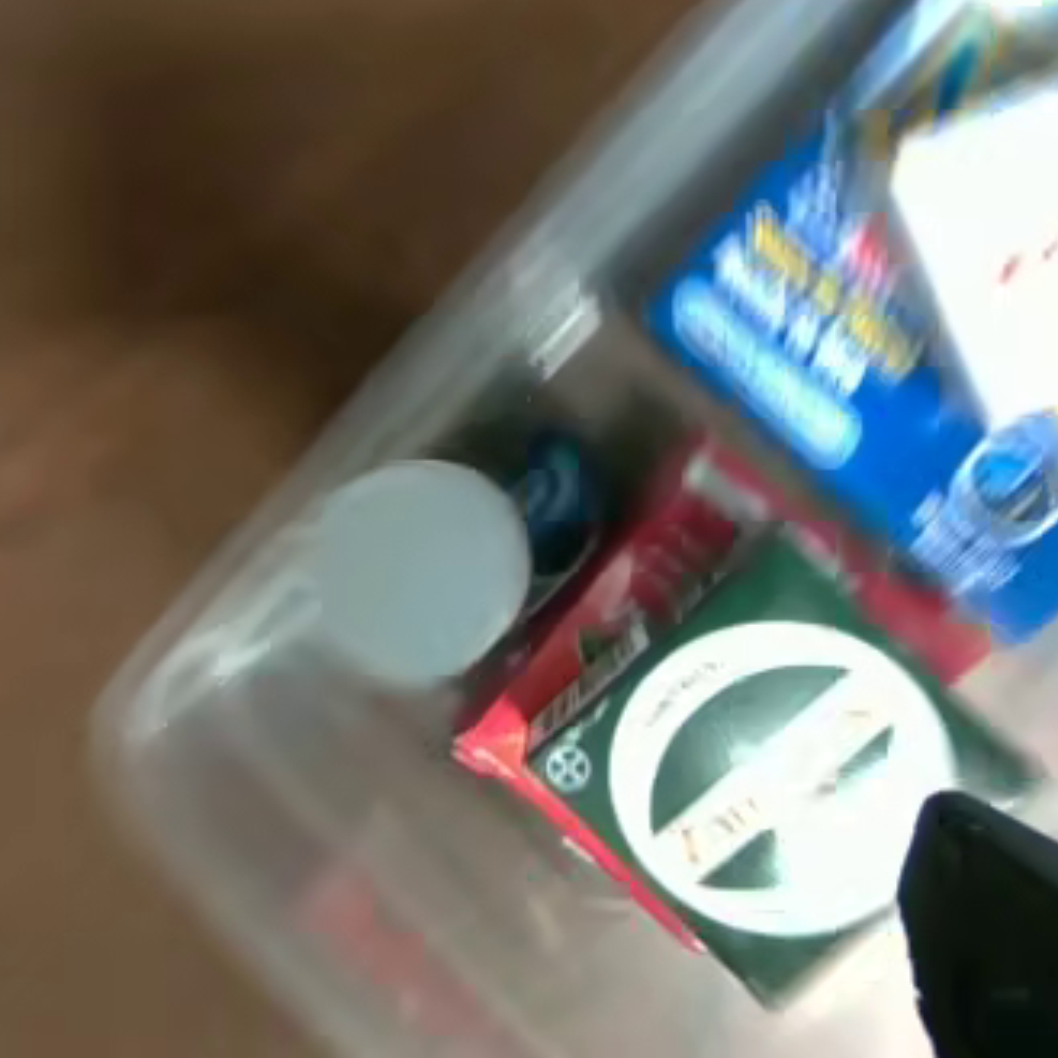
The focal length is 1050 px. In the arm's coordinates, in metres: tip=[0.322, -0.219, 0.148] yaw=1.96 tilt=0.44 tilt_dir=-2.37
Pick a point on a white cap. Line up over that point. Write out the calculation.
White cap: pixel (419, 567)
Going straight down, the gripper lands at: (438, 708)
Gap right in the image ≈ -0.003 m
Gap up in the image ≈ 0.020 m
Image right, in the arm's axes = (cos(yaw), sin(yaw)) = (cos(1.96), sin(1.96)) = (-0.379, 0.925)
Image up, in the arm's axes = (-sin(yaw), cos(yaw)) = (-0.925, -0.379)
Move = gap right × image right + gap up × image up = -0.003 × (-0.379, 0.925) + 0.020 × (-0.925, -0.379) = (-0.017, -0.010) m
New position = tip + move = (0.322, -0.219) + (-0.017, -0.010) = (0.305, -0.229) m
Distance to move = √((-0.017)² + (-0.010)²) = 0.01972 m
Lined up already (within 0.02 m)? 0.01972 < 0.02, so yes
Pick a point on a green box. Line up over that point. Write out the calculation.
Green box: pixel (776, 773)
Going straight down, the gripper lands at: (438, 708)
Gap right in the image ≈ 0.054 m
Gap up in the image ≈ -0.020 m
Image right, in the arm's axes = (cos(yaw), sin(yaw)) = (cos(1.96), sin(1.96)) = (-0.379, 0.925)
Image up, in the arm's axes = (-sin(yaw), cos(yaw)) = (-0.925, -0.379)
Move = gap right × image right + gap up × image up = 0.054 × (-0.379, 0.925) + (-0.020) × (-0.925, -0.379) = (-0.002, 0.058) m
New position = tip + move = (0.322, -0.219) + (-0.002, 0.058) = (0.320, -0.161) m
Distance to move = √((-0.002)² + 0.058²) = 0.058 m
Lined up already (within 0.02 m)? 0.058 ≥ 0.02, so no
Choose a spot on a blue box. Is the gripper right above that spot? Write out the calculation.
Blue box: pixel (889, 419)
Going straight down, the gripper lands at: (438, 708)
Gap right in the image ≈ 0.080 m
Gap up in the image ≈ 0.042 m
Image right, in the arm's axes = (cos(yaw), sin(yaw)) = (cos(1.96), sin(1.96)) = (-0.379, 0.925)
Image up, in the arm's axes = (-sin(yaw), cos(yaw)) = (-0.925, -0.379)
Move = gap right × image right + gap up × image up = 0.080 × (-0.379, 0.925) + 0.042 × (-0.925, -0.379) = (-0.069, 0.058) m
New position = tip + move = (0.322, -0.219) + (-0.069, 0.058) = (0.253, -0.161) m
Distance to move = √((-0.069)² + 0.058²) = 0.090 m
Lined up (within 0.02 m)? 0.090 ≥ 0.02, so no
